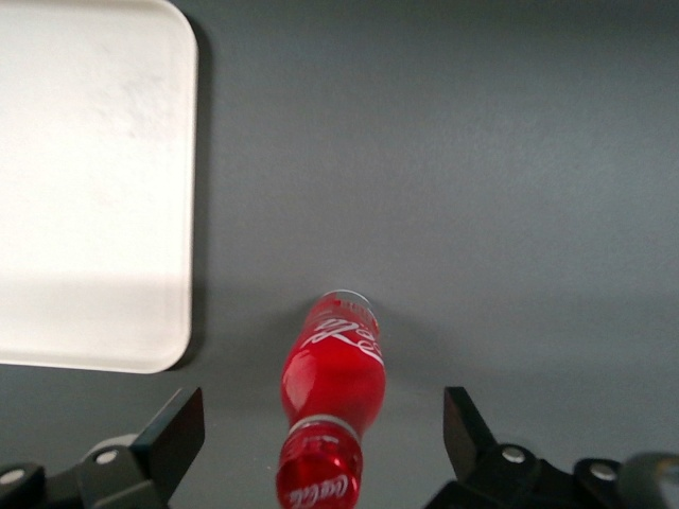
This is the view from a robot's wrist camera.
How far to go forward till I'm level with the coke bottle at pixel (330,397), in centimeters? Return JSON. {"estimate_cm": 0.5}
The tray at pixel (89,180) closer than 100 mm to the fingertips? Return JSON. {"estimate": false}
